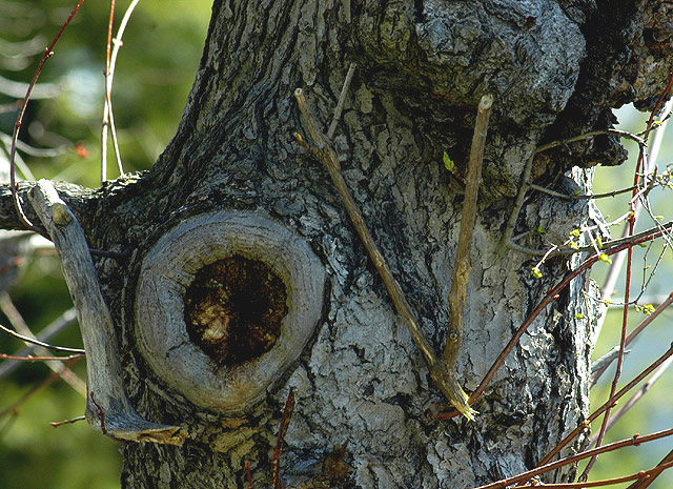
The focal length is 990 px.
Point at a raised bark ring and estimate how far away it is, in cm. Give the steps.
Location: (171, 301)
Endpoints: (178, 391), (268, 219)
Size in the image = √((268 - 178)² + (391 - 219)²) = 194 px
Real size ≈ 18.4 cm
Distance = focal length · real size / size in the image = 990 · 18.4 / 194 = 93.9 cm
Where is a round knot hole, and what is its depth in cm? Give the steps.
Location: (235, 309)
Endpoints: (218, 364), (250, 260)
Size in the image = √((250 - 218)² + (364 - 260)²) = 109 px
Real size ≈ 10.4 cm
Distance = focal length · real size / size in the image = 990 · 10.4 / 109 = 94.5 cm
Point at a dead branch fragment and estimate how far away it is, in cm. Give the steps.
Location: (380, 262)
Endpoints: (294, 92), (468, 416)
Size in the image = √((468 - 294)² + (416 - 92)²) = 368 px
Real size ≈ 35.0 cm
Distance = focal length · real size / size in the image = 990 · 35.0 / 368 = 94.2 cm
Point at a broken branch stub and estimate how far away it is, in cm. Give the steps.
Location: (96, 327)
Endpoints: (43, 180), (136, 441)
Size in the image = √((136 - 43)² + (441 - 180)²) = 277 px
Real size ≈ 26.3 cm
Distance = focal length · real size / size in the image = 990 · 26.3 / 277 = 94.0 cm
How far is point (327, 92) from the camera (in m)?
0.998
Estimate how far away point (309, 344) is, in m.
0.935
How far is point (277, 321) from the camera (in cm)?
93.8
